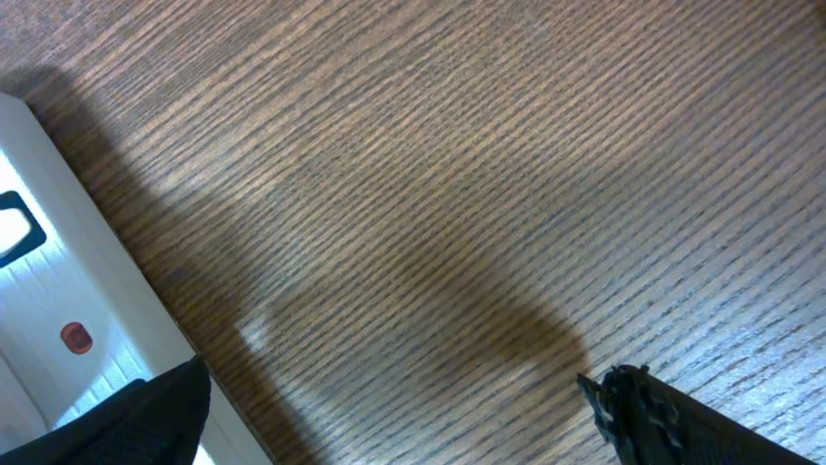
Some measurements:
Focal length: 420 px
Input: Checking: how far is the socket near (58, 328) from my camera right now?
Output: 9.4 cm
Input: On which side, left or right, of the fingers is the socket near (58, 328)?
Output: Left
